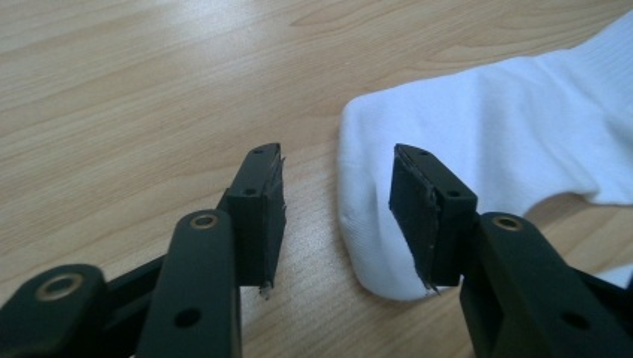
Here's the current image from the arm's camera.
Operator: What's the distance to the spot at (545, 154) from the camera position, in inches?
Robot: 5.3 inches
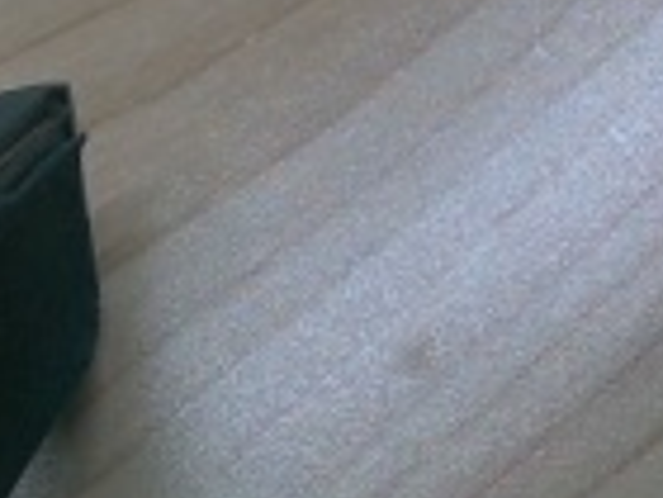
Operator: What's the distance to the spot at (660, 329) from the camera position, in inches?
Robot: 3.9 inches
